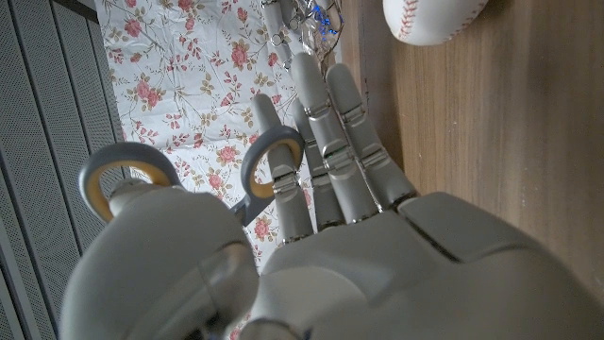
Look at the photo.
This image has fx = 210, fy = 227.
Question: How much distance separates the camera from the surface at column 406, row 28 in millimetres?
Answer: Judging by eye, the surface at column 406, row 28 is 153 millimeters from the camera.

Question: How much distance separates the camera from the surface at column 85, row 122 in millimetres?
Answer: Judging by eye, the surface at column 85, row 122 is 1308 millimeters from the camera.

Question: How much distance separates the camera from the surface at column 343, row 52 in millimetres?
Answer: Judging by eye, the surface at column 343, row 52 is 665 millimeters from the camera.

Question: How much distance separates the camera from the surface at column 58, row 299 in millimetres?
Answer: Judging by eye, the surface at column 58, row 299 is 1080 millimeters from the camera.

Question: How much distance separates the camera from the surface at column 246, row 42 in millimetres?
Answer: Judging by eye, the surface at column 246, row 42 is 739 millimeters from the camera.

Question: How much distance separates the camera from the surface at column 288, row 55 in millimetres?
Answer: Judging by eye, the surface at column 288, row 55 is 301 millimeters from the camera.

